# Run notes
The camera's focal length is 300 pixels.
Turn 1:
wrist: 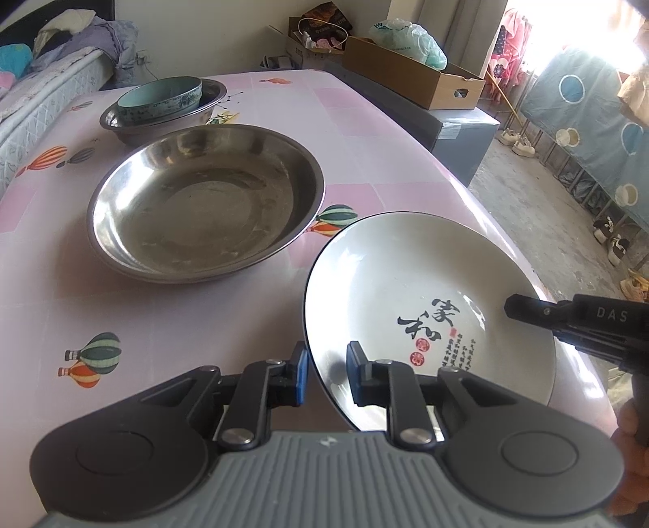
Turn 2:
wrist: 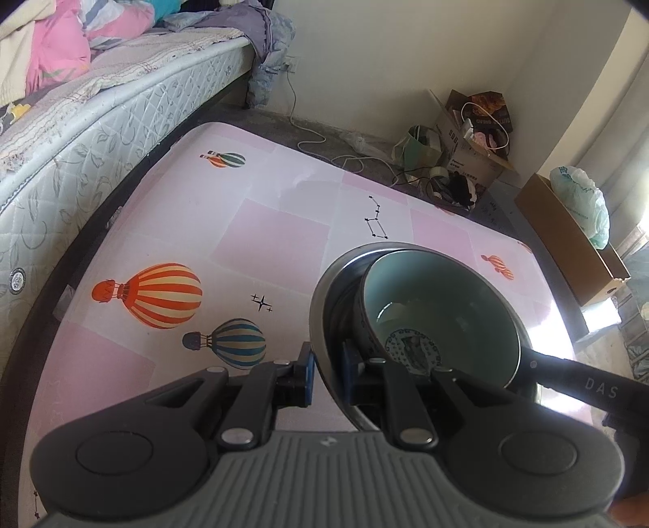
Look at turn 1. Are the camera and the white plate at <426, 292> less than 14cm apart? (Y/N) N.
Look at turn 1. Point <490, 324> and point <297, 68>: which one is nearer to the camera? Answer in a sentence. In the comparison between point <490, 324> and point <297, 68>, the closer to the camera is point <490, 324>.
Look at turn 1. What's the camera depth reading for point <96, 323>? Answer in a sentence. Seen from the camera, point <96, 323> lies at a depth of 16.8cm.
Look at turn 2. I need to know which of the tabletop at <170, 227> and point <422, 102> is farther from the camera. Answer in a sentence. Between the tabletop at <170, 227> and point <422, 102>, the more distant from the lens is point <422, 102>.
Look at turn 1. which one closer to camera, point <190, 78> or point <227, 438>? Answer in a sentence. Between point <190, 78> and point <227, 438>, the lens is nearest to point <227, 438>.
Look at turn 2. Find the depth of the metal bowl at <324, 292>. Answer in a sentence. The distance from the camera to the metal bowl at <324, 292> comes out to 16.5cm.
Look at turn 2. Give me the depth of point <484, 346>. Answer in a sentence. The depth of point <484, 346> is 18.4cm.
